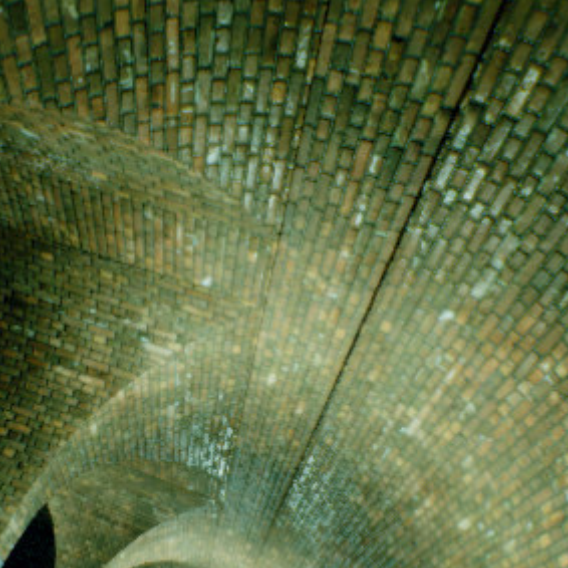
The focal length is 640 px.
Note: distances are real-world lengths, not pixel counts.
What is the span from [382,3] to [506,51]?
0.69 m

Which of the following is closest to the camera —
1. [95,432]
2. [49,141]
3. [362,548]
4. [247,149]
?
[247,149]

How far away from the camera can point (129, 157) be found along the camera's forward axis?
468cm

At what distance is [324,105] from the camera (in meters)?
4.13

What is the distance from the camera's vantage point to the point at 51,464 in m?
6.32

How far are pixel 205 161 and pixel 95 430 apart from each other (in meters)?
3.52

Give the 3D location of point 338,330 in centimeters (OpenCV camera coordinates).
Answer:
(42, 43, 561)

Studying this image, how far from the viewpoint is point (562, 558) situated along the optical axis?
4.48 m

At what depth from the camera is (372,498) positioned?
7.22 m

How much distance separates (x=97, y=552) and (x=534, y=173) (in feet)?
30.3

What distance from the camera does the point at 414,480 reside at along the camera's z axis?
20.9 feet

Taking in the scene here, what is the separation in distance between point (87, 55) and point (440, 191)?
231 centimetres

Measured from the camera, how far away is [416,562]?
672 cm

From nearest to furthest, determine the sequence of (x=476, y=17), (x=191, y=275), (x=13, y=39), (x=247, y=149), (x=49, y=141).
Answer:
1. (x=13, y=39)
2. (x=476, y=17)
3. (x=247, y=149)
4. (x=49, y=141)
5. (x=191, y=275)

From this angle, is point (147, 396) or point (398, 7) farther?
point (147, 396)

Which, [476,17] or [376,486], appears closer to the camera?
[476,17]

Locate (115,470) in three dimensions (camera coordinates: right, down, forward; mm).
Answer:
(-2750, 3048, 9824)

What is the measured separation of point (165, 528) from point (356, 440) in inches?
203

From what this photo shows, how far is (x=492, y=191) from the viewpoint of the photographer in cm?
429

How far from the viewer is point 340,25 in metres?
3.78

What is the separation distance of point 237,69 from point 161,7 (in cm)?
59

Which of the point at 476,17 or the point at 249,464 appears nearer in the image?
the point at 476,17

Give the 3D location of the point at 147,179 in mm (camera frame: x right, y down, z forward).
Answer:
(-1060, -753, 4951)
